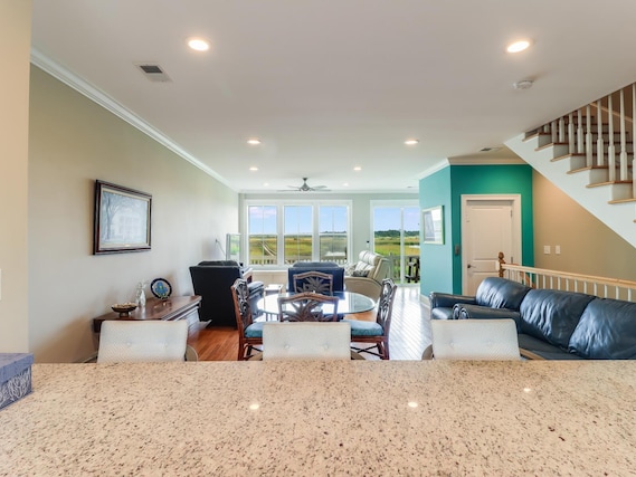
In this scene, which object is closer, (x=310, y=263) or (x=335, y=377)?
(x=335, y=377)

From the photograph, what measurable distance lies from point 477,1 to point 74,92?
9.64 ft

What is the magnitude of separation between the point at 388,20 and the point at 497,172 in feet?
14.1

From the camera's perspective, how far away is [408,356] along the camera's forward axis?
11.7 feet

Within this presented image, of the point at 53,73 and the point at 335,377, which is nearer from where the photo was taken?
the point at 335,377

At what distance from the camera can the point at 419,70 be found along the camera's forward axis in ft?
8.43

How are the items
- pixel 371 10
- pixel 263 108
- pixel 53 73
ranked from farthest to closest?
1. pixel 263 108
2. pixel 53 73
3. pixel 371 10

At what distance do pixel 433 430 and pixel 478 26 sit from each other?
223 centimetres

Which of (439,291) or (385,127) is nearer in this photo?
(385,127)

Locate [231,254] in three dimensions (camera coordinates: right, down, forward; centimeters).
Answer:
(-188, 34, 728)

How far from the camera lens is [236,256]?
7628 mm

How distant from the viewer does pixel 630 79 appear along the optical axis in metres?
2.78

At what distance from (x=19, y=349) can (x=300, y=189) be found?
240 inches

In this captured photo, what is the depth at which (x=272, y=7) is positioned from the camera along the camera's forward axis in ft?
6.07

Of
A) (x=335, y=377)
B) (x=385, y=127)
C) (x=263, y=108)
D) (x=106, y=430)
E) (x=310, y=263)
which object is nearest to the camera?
(x=106, y=430)

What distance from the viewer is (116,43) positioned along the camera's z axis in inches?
85.2

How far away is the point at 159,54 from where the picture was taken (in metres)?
2.29

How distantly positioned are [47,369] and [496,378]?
1.55 metres

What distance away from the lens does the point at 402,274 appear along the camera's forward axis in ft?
30.1

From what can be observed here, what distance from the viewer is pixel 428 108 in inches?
132

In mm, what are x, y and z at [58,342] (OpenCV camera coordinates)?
(-1990, 798, 2540)

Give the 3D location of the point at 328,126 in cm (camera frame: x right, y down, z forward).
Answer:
(11, -127, 382)

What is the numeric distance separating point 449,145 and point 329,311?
311 centimetres
